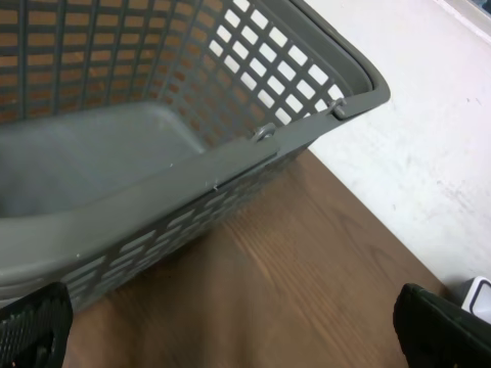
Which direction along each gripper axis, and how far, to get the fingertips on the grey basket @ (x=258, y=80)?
Looks like 3.0 centimeters to the right, 0.5 centimeters up and 37.3 centimeters forward.

